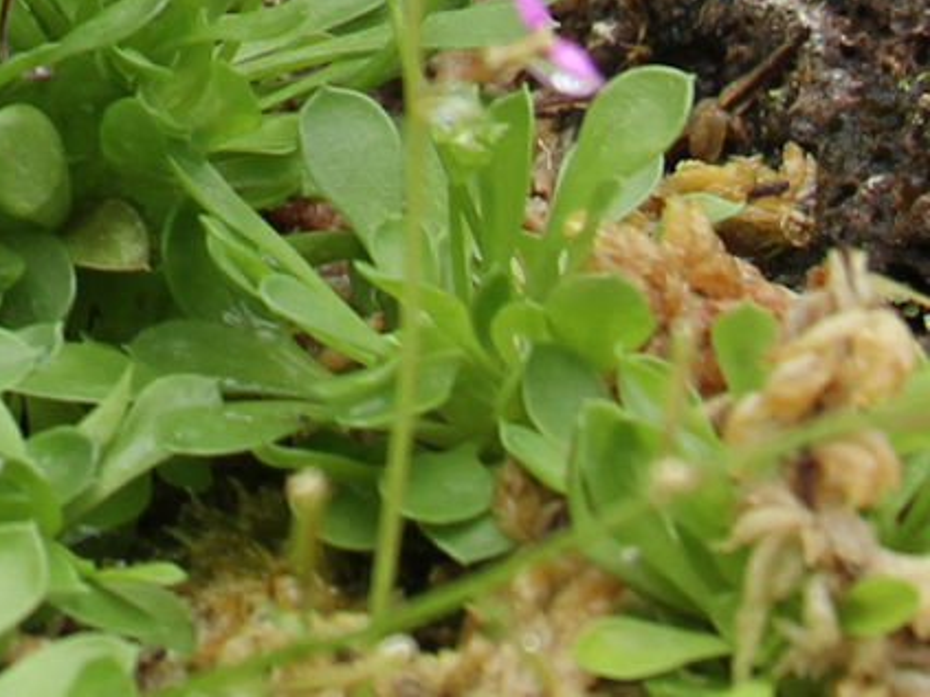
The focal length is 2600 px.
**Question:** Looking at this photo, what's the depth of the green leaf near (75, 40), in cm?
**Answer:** 20.3cm

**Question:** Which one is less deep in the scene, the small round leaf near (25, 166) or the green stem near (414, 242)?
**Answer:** The green stem

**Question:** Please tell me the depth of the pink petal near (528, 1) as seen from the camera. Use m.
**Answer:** 0.178m

